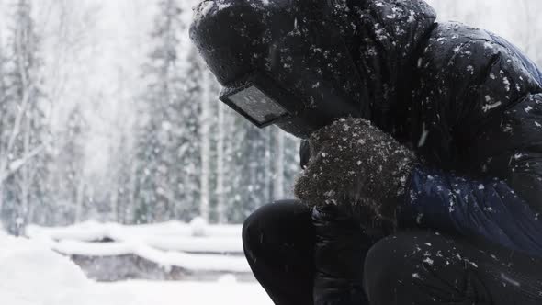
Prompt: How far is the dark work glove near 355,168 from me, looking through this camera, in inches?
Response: 54.4

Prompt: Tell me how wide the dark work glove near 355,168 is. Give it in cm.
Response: 13.7

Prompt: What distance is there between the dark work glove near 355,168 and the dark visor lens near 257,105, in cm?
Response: 22.0

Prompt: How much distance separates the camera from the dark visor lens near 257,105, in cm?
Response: 149.3

